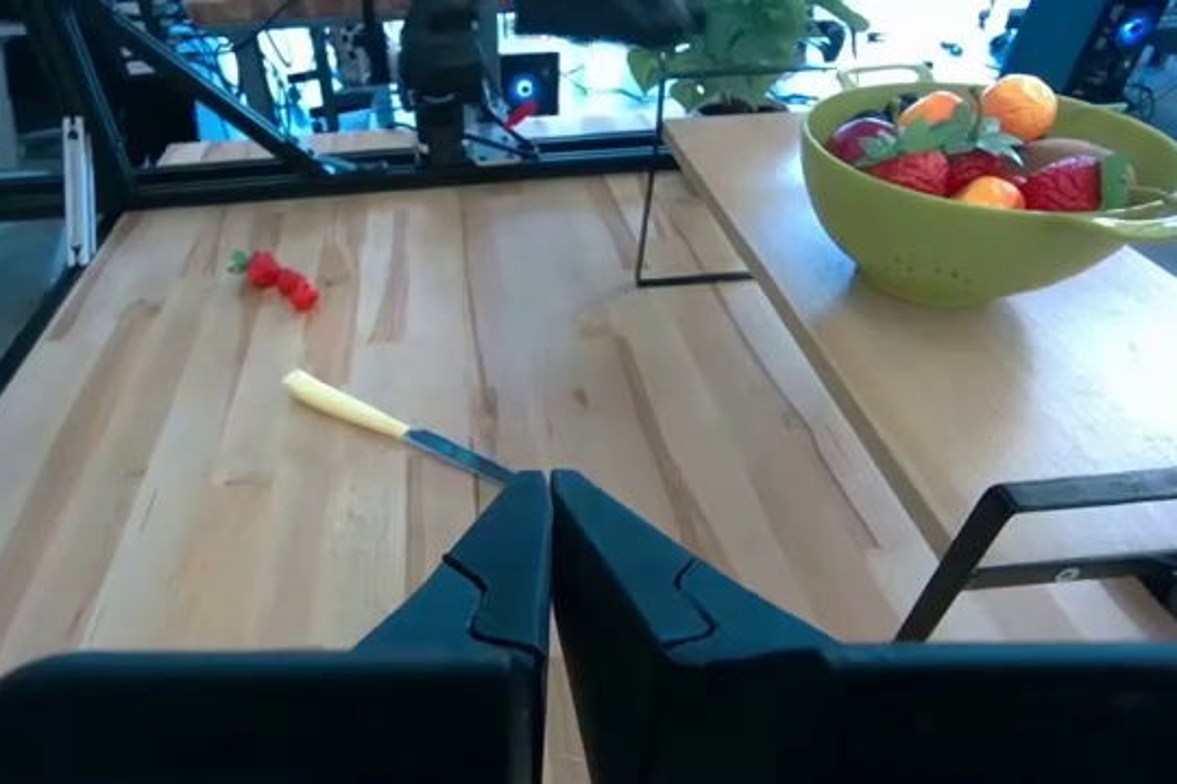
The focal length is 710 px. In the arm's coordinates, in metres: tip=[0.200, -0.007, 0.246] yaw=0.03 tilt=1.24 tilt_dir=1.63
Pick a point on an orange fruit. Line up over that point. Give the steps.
Orange fruit: pixel (1016, 99)
Where the gripper would land: below the image
Gap right in the image ≈ 0.205 m
Gap up in the image ≈ 0.230 m
Image right, in the arm's axes = (cos(yaw), sin(yaw)) = (cos(0.03), sin(0.03)) = (1.000, 0.030)
Image up, in the arm's axes = (-sin(yaw), cos(yaw)) = (-0.030, 1.000)
Move = gap right × image right + gap up × image up = 0.205 × (1.000, 0.030) + 0.230 × (-0.030, 1.000) = (0.198, 0.236) m
New position = tip + move = (0.200, -0.007) + (0.198, 0.236) = (0.398, 0.229) m
Distance to move = √(0.198² + 0.236²) = 0.308 m
Already lined up (within 0.02 m)? 0.308 ≥ 0.02, so no
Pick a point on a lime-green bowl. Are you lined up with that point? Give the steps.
Lime-green bowl: pixel (955, 253)
Where the gripper would land: below the image
Gap right in the image ≈ 0.175 m
Gap up in the image ≈ 0.187 m
Image right, in the arm's axes = (cos(yaw), sin(yaw)) = (cos(0.03), sin(0.03)) = (1.000, 0.030)
Image up, in the arm's axes = (-sin(yaw), cos(yaw)) = (-0.030, 1.000)
Move = gap right × image right + gap up × image up = 0.175 × (1.000, 0.030) + 0.187 × (-0.030, 1.000) = (0.169, 0.192) m
New position = tip + move = (0.200, -0.007) + (0.169, 0.192) = (0.369, 0.185) m
Distance to move = √(0.169² + 0.192²) = 0.256 m
Lined up (within 0.02 m)? 0.256 ≥ 0.02, so no
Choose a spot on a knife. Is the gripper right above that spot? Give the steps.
Knife: pixel (319, 395)
Where the gripper would land: below the image
Gap right in the image ≈ -0.158 m
Gap up in the image ≈ 0.319 m
Image right, in the arm's axes = (cos(yaw), sin(yaw)) = (cos(0.03), sin(0.03)) = (1.000, 0.030)
Image up, in the arm's axes = (-sin(yaw), cos(yaw)) = (-0.030, 1.000)
Move = gap right × image right + gap up × image up = -0.158 × (1.000, 0.030) + 0.319 × (-0.030, 1.000) = (-0.168, 0.314) m
New position = tip + move = (0.200, -0.007) + (-0.168, 0.314) = (0.032, 0.307) m
Distance to move = √((-0.168)² + 0.314²) = 0.356 m
Lined up (within 0.02 m)? 0.356 ≥ 0.02, so no
